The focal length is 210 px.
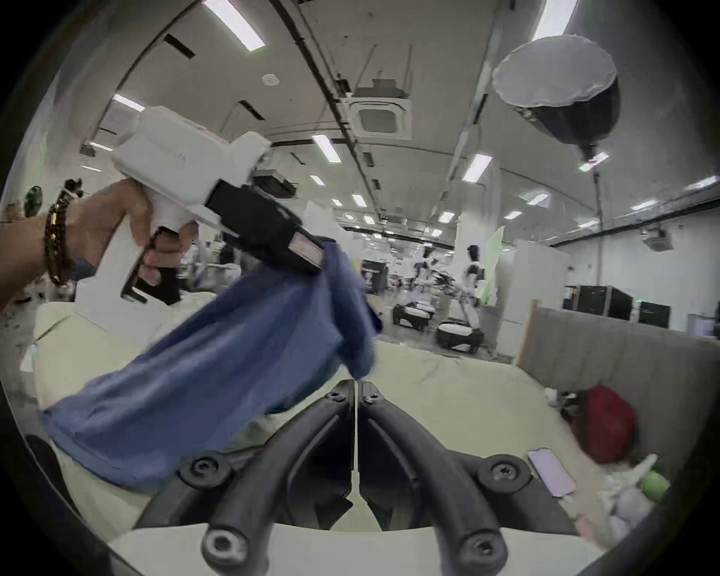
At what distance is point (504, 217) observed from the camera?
5639 millimetres

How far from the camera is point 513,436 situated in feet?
1.183

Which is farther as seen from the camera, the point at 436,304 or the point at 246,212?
the point at 436,304

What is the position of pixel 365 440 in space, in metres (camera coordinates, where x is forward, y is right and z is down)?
(0.078, 0.003, 0.066)

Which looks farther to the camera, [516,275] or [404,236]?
[404,236]

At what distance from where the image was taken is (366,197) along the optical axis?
24.308 ft

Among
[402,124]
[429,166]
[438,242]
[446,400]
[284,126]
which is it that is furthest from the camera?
[438,242]

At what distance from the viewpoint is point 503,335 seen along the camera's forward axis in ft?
8.516

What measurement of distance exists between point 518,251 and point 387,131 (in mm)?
2818

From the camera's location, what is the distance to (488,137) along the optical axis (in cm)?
383.9

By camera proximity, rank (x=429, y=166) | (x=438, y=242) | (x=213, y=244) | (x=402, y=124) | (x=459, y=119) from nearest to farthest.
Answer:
(x=213, y=244) < (x=402, y=124) < (x=459, y=119) < (x=429, y=166) < (x=438, y=242)

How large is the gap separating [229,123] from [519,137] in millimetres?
8024

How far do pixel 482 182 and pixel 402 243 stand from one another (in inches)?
133.22

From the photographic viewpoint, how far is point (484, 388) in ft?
2.111

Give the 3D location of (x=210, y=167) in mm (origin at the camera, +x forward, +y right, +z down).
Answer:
(116, -110, -89)

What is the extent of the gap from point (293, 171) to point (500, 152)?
6.571 m

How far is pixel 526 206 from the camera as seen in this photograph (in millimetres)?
5119

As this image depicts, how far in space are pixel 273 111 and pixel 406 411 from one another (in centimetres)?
694.7

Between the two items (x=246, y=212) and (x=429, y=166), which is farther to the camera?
(x=429, y=166)

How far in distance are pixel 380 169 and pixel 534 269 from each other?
19.266 feet

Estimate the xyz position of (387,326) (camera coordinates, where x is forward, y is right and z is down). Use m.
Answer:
(3.576, 0.468, 0.653)

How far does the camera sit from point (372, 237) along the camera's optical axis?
749.4 centimetres

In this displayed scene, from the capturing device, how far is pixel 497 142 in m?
3.881
